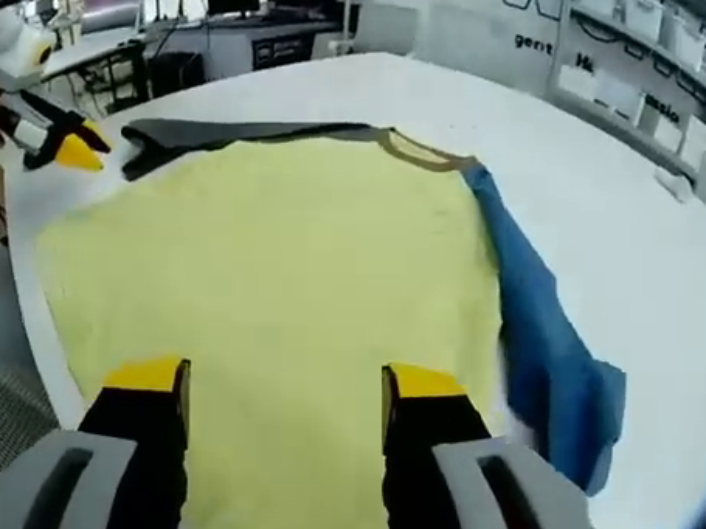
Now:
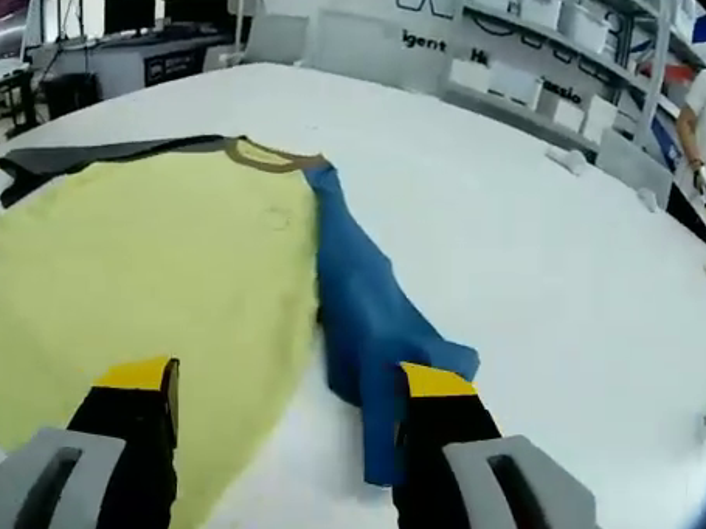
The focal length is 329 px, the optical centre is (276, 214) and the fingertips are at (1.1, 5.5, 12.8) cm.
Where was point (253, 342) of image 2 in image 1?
[430, 348]
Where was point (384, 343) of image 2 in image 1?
[565, 362]
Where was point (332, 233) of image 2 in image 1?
[506, 242]
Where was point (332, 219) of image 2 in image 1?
[500, 226]
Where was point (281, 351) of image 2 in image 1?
[462, 362]
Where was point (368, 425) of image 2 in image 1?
[557, 445]
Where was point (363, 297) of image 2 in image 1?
[542, 312]
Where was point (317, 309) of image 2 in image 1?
[501, 324]
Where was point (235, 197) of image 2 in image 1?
[393, 193]
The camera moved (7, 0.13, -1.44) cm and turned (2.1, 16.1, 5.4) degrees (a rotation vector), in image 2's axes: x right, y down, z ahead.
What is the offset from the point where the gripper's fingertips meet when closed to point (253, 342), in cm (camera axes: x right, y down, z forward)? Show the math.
In image 1: (430, 348)
Lens distortion: too large to triangulate
Depth by eye ≈ 20.2 cm
Right of the camera ≈ -1.5 cm
Down from the camera ≈ 8.3 cm
From the fingertips = (right, down, depth) - fingertips = (-1.5, 8.3, 20.2) - (1.1, 5.5, 12.8) = (-2.6, 2.8, 7.4) cm
If I closed now, would that point be between the fingertips? no
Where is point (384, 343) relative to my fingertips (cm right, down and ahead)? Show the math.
In image 1: (565, 362)
Lens distortion: too large to triangulate
Depth by eye ≈ 17.3 cm
Right of the camera ≈ 6.2 cm
Down from the camera ≈ 7.5 cm
From the fingertips = (right, down, depth) - fingertips = (6.2, 7.5, 17.3) - (1.1, 5.5, 12.8) = (5.1, 2.0, 4.5) cm
If I closed now, would that point be between the fingertips? no
